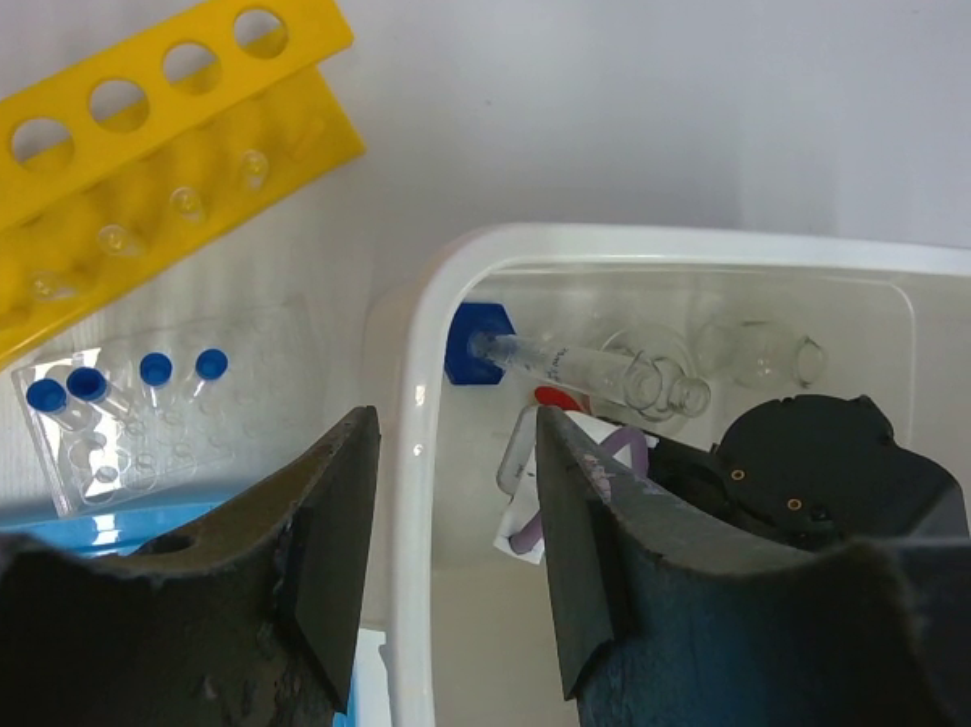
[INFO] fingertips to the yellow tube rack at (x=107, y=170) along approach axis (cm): 13
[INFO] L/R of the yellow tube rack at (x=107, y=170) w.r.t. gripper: left
